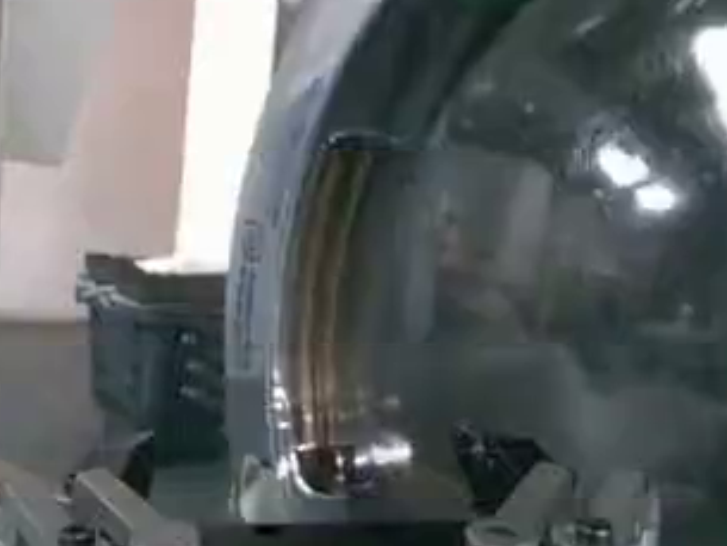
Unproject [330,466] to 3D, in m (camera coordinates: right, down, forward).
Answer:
(-0.019, 0.104, 0.429)

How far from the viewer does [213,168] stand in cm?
198.1

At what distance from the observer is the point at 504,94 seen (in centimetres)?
40.0

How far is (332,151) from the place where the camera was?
407 mm

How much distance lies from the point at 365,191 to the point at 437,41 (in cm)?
8.6

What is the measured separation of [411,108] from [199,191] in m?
1.678

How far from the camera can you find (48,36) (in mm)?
1379

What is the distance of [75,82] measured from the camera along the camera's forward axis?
1.462 metres

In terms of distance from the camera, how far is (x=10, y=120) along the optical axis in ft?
4.507

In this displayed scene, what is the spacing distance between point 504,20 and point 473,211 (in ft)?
0.321

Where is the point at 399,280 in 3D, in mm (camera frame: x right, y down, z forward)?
(18, 4, 439)

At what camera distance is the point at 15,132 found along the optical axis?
139.3 centimetres

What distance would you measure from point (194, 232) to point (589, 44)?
1755 mm

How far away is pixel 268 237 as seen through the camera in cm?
42.6

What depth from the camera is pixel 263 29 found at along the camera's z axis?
6.063 ft

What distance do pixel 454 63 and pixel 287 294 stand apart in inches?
5.72

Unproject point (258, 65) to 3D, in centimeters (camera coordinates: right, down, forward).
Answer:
(-25.4, -49.4, 186.4)

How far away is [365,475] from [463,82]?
212mm
